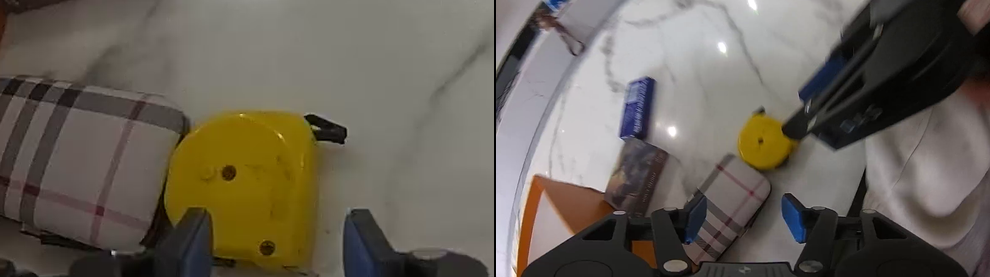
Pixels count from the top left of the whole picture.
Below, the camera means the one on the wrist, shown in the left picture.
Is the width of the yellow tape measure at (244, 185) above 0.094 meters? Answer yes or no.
no
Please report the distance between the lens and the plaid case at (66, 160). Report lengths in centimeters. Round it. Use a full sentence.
The estimated depth of the plaid case at (66, 160) from the camera is 22 centimeters.
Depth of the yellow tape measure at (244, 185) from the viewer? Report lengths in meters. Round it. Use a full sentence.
The range from the camera to the yellow tape measure at (244, 185) is 0.20 meters.
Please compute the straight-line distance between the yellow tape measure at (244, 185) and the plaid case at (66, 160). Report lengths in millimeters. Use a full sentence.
The yellow tape measure at (244, 185) and the plaid case at (66, 160) sit about 71 millimeters from each other.
